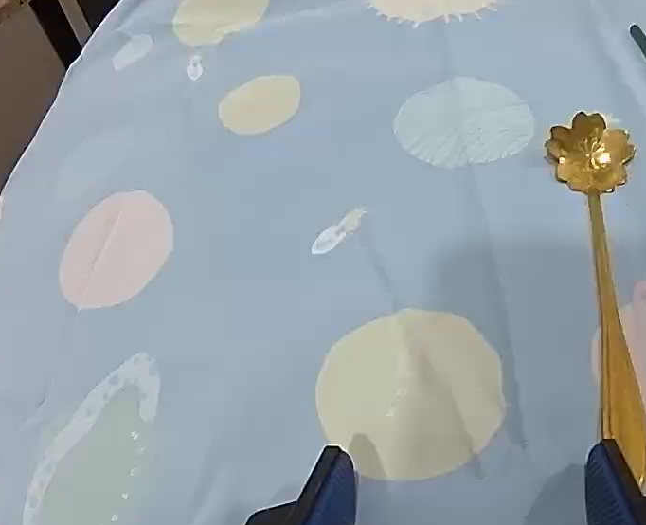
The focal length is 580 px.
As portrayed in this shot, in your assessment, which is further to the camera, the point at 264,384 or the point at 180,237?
the point at 180,237

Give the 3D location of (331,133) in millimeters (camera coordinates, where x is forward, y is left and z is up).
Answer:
(208, -2, 47)

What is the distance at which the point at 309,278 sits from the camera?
17.0 centimetres

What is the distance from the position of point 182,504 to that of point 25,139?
66.1cm

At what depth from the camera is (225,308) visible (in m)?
0.171

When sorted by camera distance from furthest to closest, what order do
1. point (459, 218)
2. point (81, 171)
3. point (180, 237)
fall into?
point (81, 171) > point (180, 237) > point (459, 218)

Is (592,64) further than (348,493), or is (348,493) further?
(592,64)

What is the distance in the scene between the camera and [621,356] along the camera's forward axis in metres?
0.129

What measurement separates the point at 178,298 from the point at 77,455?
0.057 metres

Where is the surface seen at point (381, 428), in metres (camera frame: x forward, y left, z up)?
(0.135, -0.013, -0.040)

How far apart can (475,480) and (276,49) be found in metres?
0.204

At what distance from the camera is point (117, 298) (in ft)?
0.605

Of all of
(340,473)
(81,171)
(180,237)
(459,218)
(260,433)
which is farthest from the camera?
(81,171)

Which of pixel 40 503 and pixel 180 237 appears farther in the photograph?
pixel 180 237

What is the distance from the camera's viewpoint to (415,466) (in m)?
0.127

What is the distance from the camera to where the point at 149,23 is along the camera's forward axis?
1.005ft

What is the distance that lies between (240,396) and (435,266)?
0.211 ft

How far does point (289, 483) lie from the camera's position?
133 mm

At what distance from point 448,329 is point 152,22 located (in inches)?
10.13

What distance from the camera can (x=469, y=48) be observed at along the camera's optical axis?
0.222 meters

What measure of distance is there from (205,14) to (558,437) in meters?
0.269

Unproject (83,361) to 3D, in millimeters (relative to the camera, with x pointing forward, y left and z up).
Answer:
(172, 77, -29)

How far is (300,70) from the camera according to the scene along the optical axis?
0.237 metres
